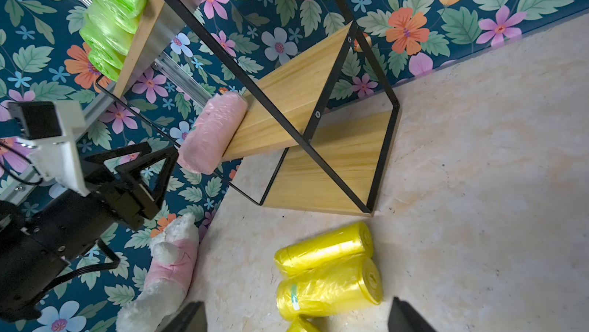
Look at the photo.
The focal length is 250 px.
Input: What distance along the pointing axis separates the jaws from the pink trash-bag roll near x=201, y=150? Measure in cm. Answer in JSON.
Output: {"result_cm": 30.0}
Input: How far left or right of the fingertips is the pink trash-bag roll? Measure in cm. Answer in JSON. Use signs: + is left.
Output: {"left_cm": 14.3}
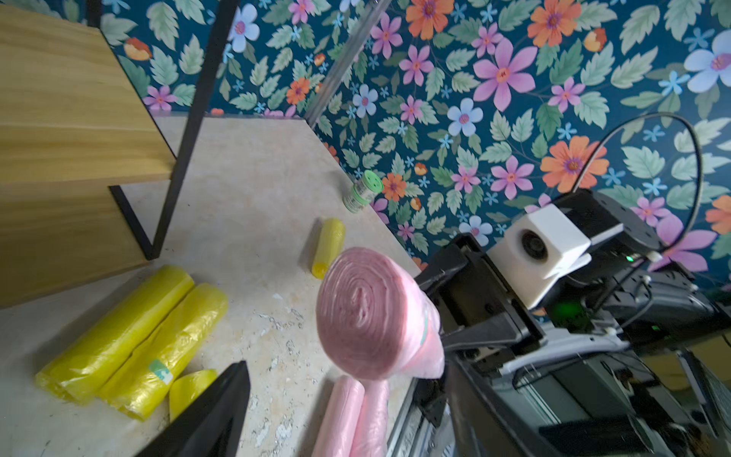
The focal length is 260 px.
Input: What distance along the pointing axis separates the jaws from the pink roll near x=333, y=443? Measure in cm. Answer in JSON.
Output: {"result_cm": 12.3}
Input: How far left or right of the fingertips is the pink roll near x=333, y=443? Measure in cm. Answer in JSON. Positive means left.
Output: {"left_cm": 2.6}
